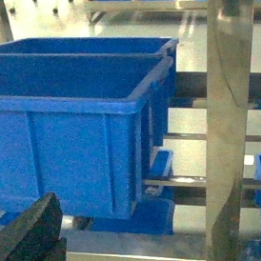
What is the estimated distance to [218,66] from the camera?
32.9 cm

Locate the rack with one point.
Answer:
[230,73]

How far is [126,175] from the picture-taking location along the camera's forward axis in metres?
0.506

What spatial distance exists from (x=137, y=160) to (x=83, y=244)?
0.127 meters

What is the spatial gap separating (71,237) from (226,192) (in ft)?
0.751

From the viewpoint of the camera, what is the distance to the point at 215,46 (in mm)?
320

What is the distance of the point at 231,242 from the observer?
43.3 cm

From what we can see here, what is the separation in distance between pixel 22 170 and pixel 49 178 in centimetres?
3.6

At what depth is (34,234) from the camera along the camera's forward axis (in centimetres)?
9.1

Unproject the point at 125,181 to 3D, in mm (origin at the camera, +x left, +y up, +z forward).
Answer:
(6, -66, 510)

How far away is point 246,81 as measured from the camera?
32.8cm

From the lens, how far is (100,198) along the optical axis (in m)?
0.525

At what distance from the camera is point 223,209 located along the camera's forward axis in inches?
16.12

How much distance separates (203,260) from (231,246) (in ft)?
0.148

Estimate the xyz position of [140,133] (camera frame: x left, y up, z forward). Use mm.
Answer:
(-14, -4, 510)
